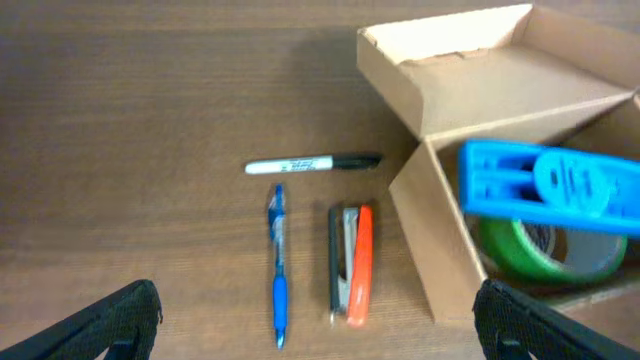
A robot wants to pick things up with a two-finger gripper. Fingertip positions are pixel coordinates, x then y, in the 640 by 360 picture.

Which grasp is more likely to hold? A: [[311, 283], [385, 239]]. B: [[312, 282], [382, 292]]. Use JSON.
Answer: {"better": "B", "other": "blocked"}

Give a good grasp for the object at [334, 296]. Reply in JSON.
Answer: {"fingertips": [[317, 262], [380, 263]]}

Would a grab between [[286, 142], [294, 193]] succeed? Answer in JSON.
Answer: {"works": true}

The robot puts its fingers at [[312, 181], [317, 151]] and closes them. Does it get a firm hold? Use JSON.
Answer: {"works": true}

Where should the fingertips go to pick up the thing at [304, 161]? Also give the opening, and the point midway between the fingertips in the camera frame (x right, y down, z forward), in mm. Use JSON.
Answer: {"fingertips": [[313, 151], [314, 180]], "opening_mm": 32, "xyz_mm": [-8, -16, 335]}

